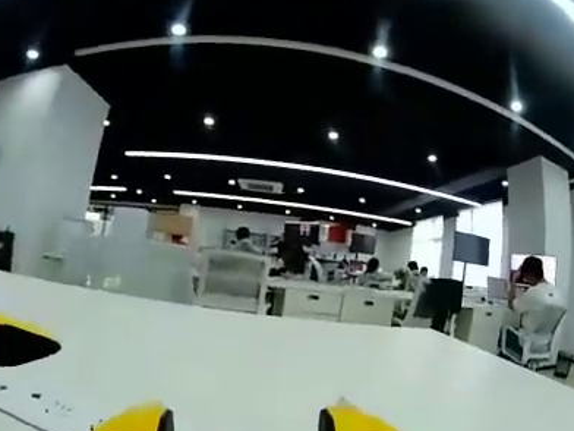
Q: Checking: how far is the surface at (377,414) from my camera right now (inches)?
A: It's roughly 10.3 in from the lens.
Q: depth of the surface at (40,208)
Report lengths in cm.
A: Looks like 210.4 cm.
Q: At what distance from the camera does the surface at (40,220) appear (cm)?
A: Its depth is about 211.2 cm.
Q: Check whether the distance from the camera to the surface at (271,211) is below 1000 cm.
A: yep
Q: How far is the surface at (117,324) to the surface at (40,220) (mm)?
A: It comes to 2506 mm.
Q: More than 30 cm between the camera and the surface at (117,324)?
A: yep
